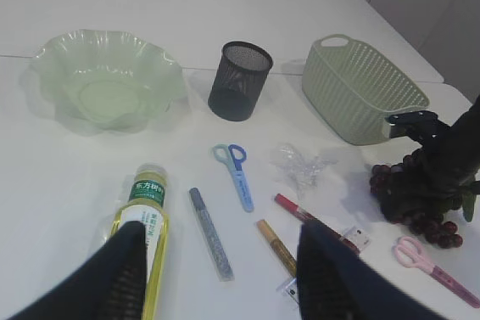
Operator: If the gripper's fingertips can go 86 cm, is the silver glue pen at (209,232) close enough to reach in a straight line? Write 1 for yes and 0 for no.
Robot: 1
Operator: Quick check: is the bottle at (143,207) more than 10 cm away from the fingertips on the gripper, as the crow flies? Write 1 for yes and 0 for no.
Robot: 1
